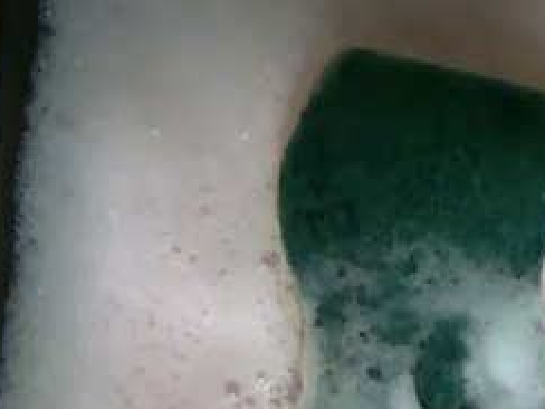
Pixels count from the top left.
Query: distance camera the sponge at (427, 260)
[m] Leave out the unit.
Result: 0.151
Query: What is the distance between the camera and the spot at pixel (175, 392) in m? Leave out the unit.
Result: 0.167
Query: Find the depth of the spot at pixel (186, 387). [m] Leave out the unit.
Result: 0.168
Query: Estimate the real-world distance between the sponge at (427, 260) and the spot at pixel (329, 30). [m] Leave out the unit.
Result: 0.053
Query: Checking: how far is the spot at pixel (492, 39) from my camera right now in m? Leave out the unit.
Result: 0.157
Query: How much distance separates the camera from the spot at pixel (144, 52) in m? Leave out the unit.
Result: 0.155
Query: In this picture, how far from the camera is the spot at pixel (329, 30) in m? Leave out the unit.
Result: 0.156
